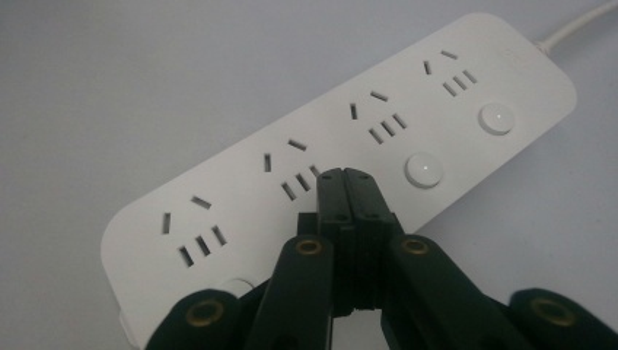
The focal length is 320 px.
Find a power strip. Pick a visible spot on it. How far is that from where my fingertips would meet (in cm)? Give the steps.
Where the fingertips would meet: at (333, 193), depth ≈ 11.2 cm
Power strip: at (436, 115), depth ≈ 13.4 cm
Ahead = object depth - fingertip depth = 13.4 - 11.2 = 2.2 cm
Right of the fingertips ≈ 4.5 cm
Down from the fingertips ≈ -3.1 cm
Straight-line distance = √(ahead² + right² + down²) = √(2.2² + 4.5² + (-3.1)²) = 5.9 cm
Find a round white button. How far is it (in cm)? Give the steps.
Pixel: (423, 166)
Edge pixels: (410, 157), (436, 183)
Size in pixels = √((436 - 410)² + (183 - 157)²) = 37 px
Actual size ≈ 1.4 cm
Depth = focal length × actual size / size in pixels = 320 × 1.4 / 37 = 12.1 cm
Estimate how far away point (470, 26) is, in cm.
15.3
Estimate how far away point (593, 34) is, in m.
0.198
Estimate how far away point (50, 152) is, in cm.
15.2
